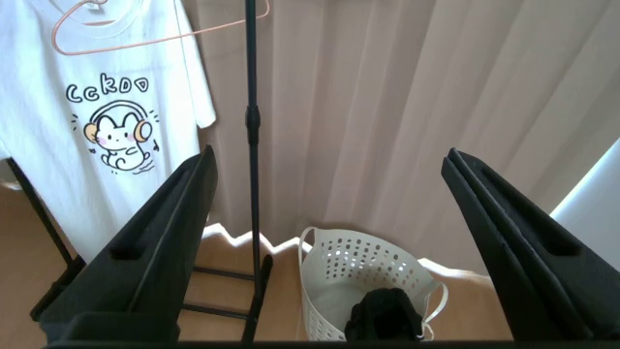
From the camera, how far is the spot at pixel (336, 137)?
1047 mm or so.
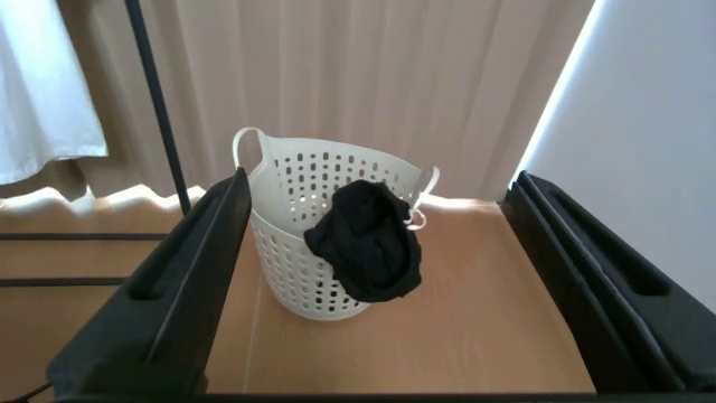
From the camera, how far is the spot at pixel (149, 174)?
1119 mm or so.
